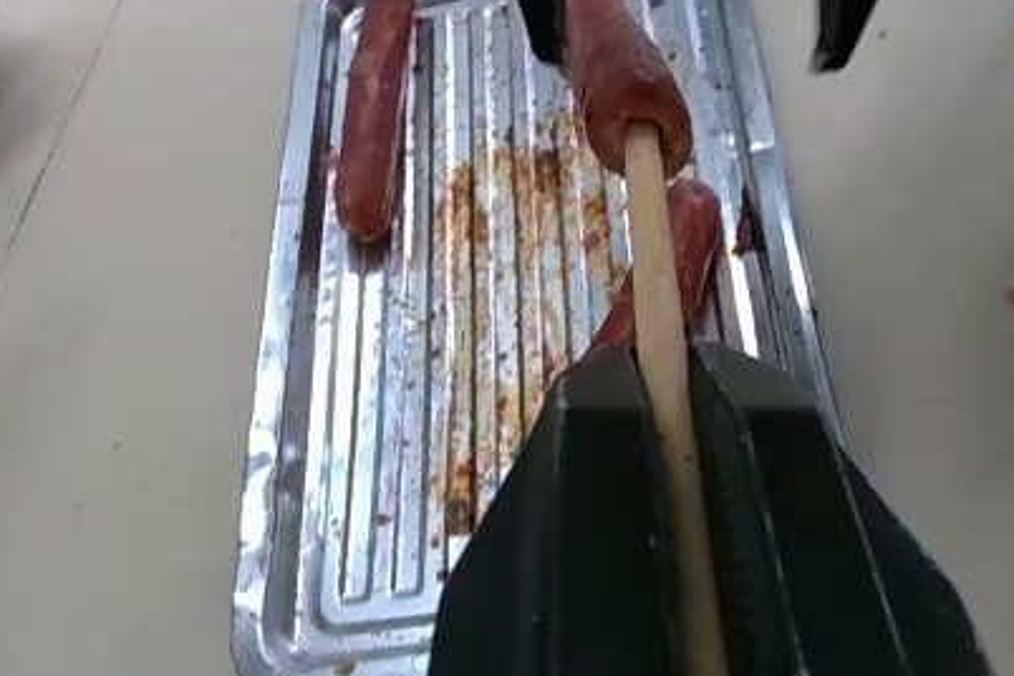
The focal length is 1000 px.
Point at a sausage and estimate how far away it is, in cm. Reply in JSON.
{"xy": [624, 84], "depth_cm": 12.7}
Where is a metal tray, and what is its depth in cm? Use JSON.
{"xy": [409, 359], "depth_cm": 25.2}
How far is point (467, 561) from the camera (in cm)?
6.9
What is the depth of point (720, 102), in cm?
26.8
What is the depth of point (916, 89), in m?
0.26
